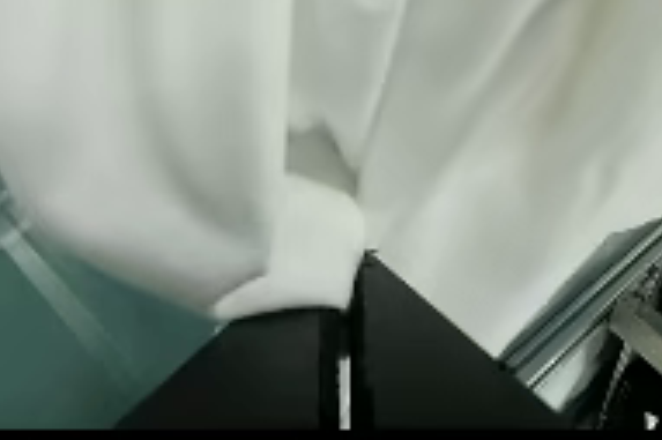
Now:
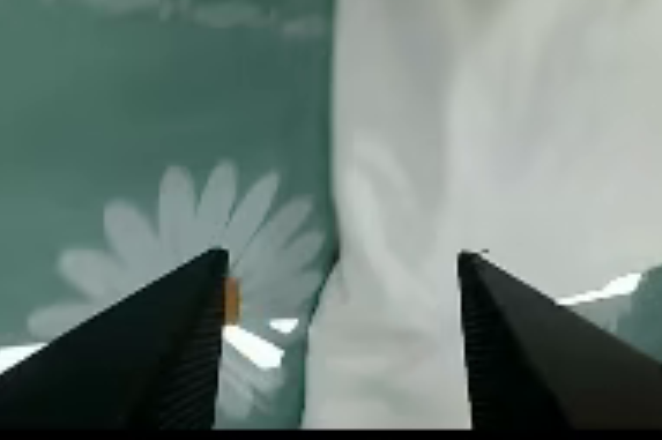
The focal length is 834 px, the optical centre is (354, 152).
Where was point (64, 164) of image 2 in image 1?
out of view
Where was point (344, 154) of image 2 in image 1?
out of view
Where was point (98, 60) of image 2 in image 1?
out of view
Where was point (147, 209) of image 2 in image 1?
out of view
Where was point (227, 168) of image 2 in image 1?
out of view
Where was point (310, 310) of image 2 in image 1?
out of view
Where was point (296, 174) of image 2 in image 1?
out of view
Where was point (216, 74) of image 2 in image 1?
out of view
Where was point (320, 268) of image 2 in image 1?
out of view
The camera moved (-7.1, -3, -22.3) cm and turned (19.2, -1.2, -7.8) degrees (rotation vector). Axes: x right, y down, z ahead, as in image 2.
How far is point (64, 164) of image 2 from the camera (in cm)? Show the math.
In image 1: out of view, so can't triangulate
Depth by eye ≈ 25.1 cm
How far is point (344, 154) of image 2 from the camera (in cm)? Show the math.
In image 1: out of view, so can't triangulate
Depth by eye ≈ 33.3 cm
